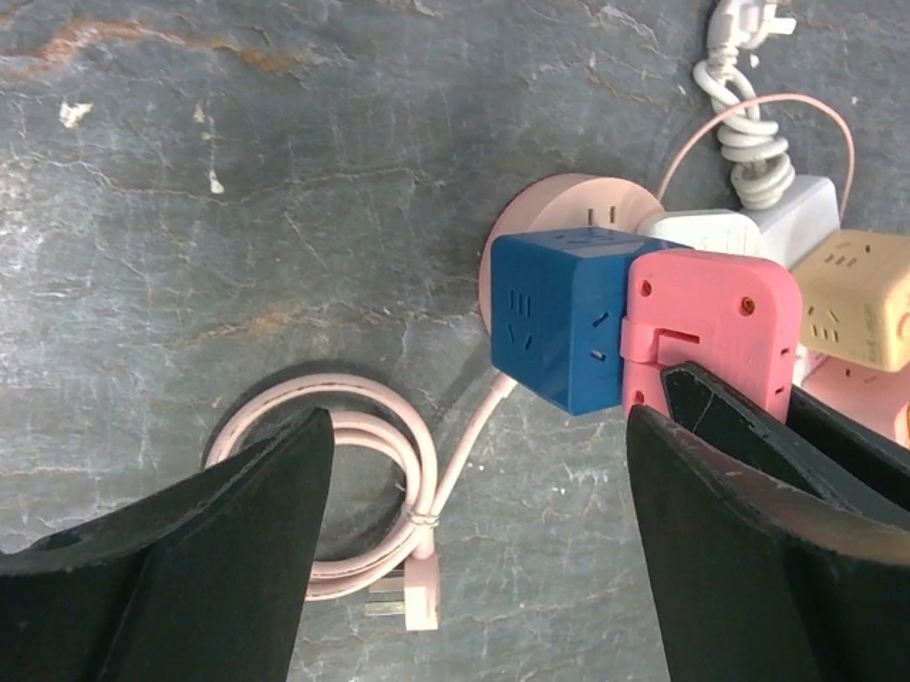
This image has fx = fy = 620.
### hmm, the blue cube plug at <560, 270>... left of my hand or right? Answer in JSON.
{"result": "right"}

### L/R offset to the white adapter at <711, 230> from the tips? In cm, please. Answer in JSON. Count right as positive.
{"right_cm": 10.4}

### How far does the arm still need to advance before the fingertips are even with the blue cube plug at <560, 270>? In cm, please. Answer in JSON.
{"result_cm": 7.1}

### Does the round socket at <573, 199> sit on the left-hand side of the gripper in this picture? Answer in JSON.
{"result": false}

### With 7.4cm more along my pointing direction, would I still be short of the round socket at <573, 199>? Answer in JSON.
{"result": true}

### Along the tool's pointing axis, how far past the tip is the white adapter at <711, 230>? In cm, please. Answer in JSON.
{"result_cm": 13.2}

